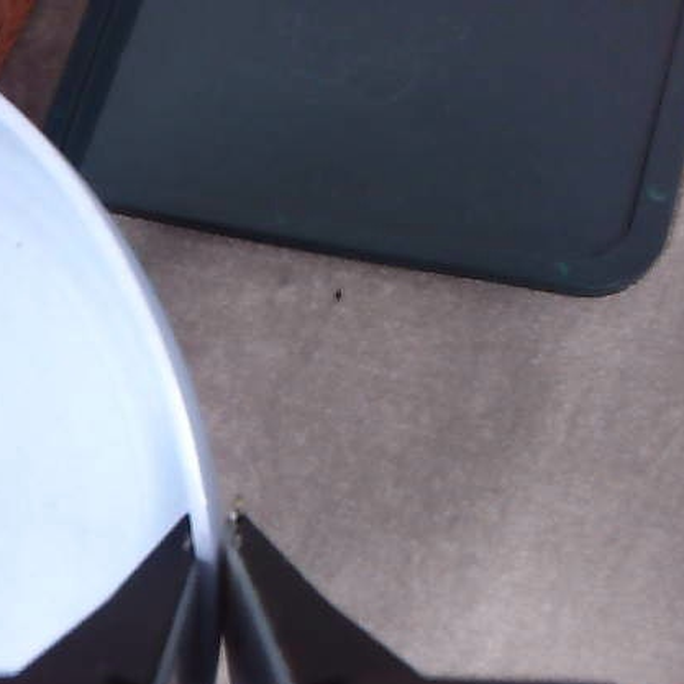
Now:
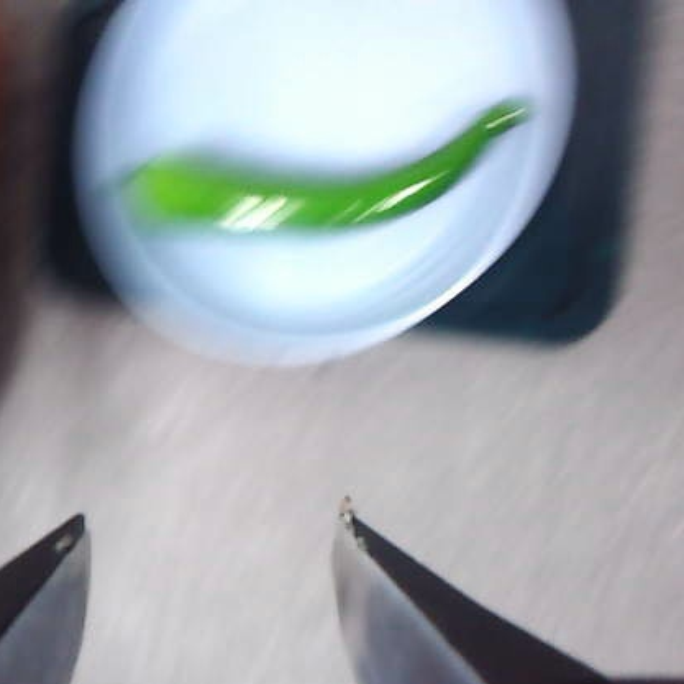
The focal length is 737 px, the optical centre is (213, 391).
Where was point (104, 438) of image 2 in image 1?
hidden
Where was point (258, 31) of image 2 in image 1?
out of view
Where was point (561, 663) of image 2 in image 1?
on the gripper
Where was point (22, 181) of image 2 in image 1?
[39, 78]
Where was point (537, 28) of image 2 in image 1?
out of view
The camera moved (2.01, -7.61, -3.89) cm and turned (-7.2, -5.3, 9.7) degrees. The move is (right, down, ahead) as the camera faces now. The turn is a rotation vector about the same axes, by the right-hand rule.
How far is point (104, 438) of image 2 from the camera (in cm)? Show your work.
Match in image 1: hidden, so can't triangulate
Estimated depth: about 37.1 cm
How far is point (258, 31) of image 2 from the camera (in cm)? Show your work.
Match in image 1: out of view, so can't triangulate
Estimated depth: about 33.1 cm
